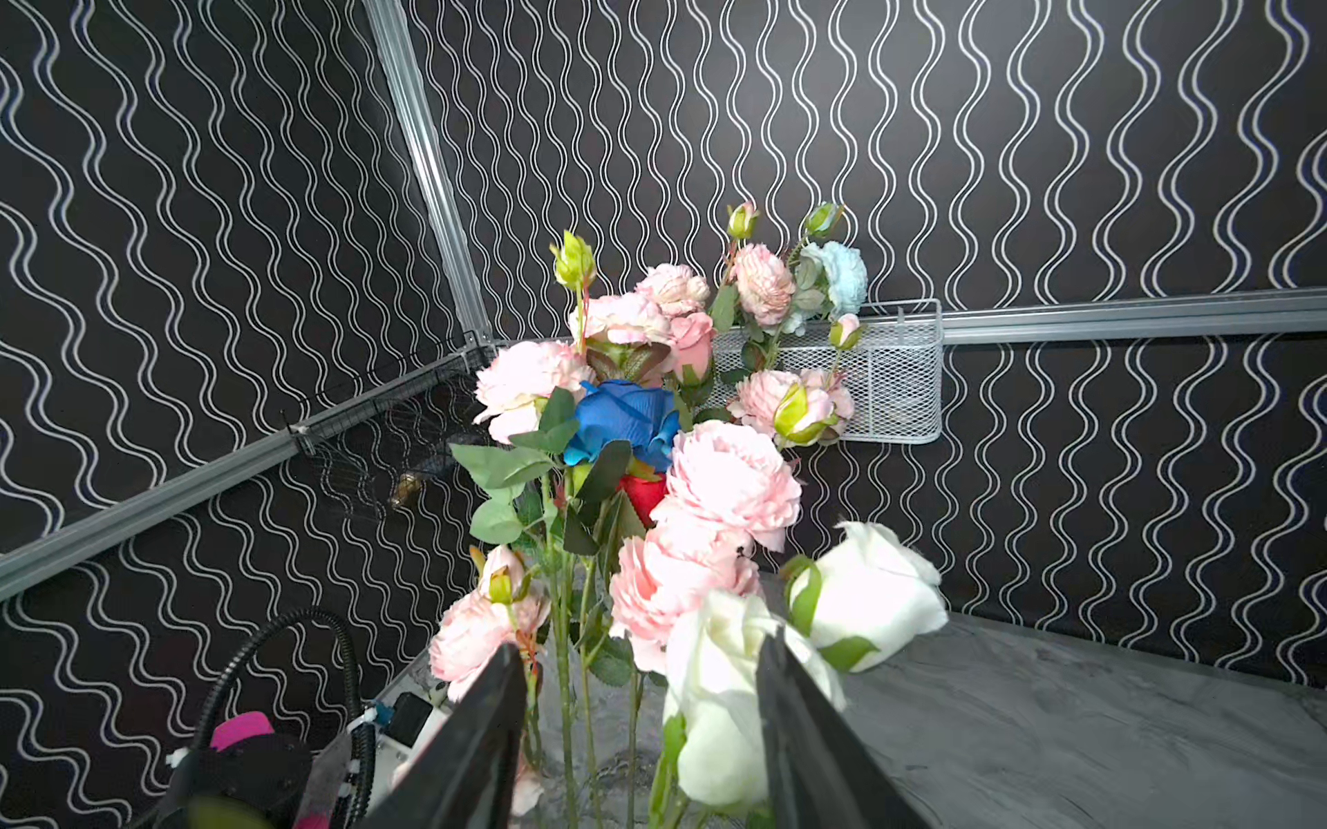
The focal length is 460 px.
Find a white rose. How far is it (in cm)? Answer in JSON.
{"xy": [882, 602], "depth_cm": 17.2}
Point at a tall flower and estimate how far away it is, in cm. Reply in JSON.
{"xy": [532, 367], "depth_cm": 26.2}
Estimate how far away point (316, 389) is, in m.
0.675
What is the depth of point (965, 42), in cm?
46.6
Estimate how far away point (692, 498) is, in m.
0.228
